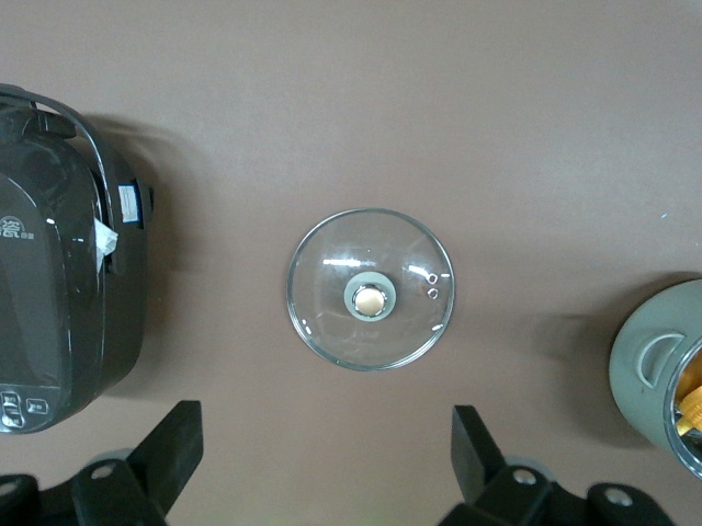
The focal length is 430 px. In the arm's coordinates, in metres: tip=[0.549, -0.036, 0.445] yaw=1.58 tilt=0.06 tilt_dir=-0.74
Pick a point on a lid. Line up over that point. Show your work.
Lid: at (370, 287)
Going straight down, the gripper lands at: (361, 268)
Gap right in the image ~ 0.013 m
Gap up in the image ~ -0.019 m
Image right, in the arm's axes = (cos(yaw), sin(yaw)) = (cos(1.58), sin(1.58)) = (-0.009, 1.000)
Image up, in the arm's axes = (-sin(yaw), cos(yaw)) = (-1.000, -0.009)
Move = gap right * image right + gap up * image up = 0.013 * (-0.009, 1.000) + (-0.019) * (-1.000, -0.009) = (0.019, 0.013) m
Target = tip + move = (0.549, -0.036) + (0.019, 0.013) = (0.568, -0.023) m
Distance to move = sqrt(0.019**2 + 0.013**2) = 0.023 m
Lined up already (within 0.02 m)? 0.023 >= 0.02, so no
